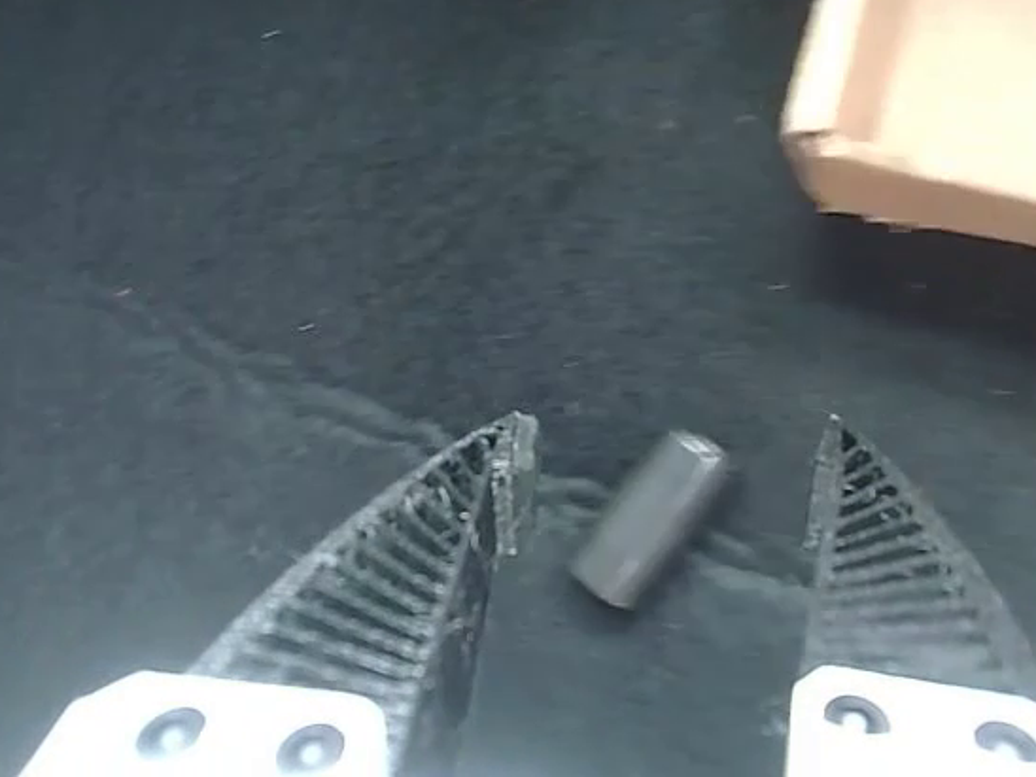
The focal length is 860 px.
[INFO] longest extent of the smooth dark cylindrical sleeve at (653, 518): 1.6 in.
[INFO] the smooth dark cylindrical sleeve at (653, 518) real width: 0.6 in.
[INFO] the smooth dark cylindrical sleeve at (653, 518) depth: 7.0 in.
